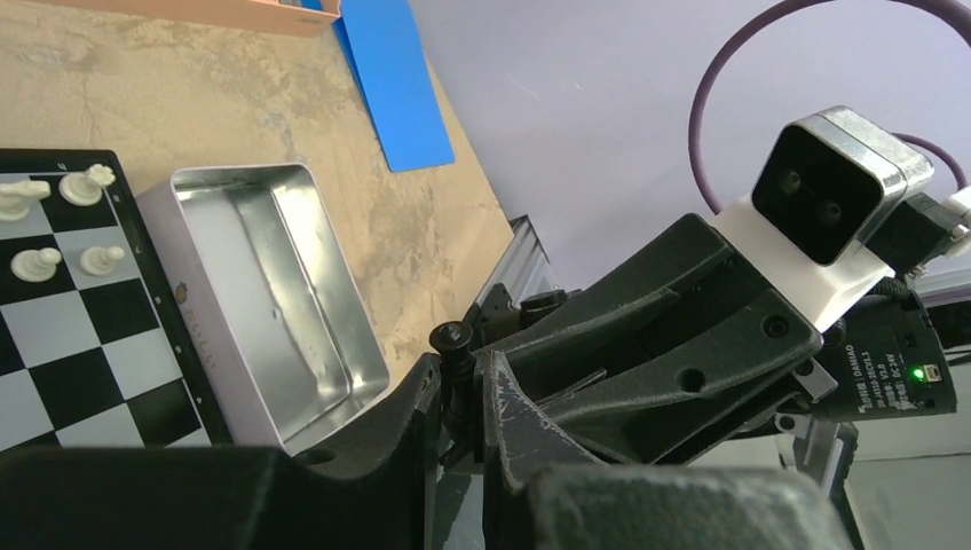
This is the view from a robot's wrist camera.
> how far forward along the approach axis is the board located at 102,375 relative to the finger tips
5.4 cm
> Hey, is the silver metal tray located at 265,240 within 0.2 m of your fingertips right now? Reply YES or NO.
NO
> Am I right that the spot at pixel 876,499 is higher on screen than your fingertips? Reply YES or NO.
NO
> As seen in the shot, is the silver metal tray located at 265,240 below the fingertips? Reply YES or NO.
NO
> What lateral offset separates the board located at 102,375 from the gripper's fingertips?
19.8 cm left
